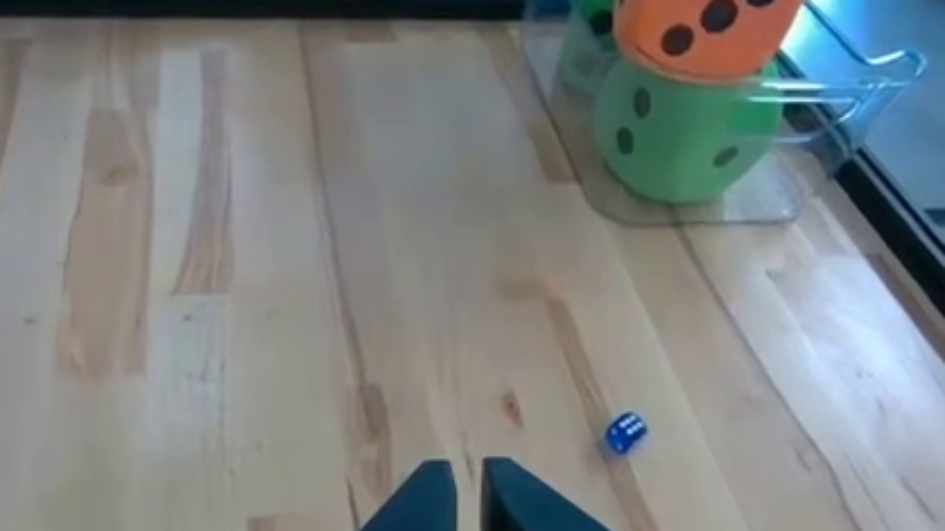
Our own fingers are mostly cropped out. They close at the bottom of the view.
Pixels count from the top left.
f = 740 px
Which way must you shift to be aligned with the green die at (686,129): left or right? right
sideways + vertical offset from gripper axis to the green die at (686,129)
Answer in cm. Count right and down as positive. 14.6, -4.1
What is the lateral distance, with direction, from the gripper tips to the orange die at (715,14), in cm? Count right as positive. 14.3
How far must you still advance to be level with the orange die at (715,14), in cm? 31.4
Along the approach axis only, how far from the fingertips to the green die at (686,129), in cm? 34.6
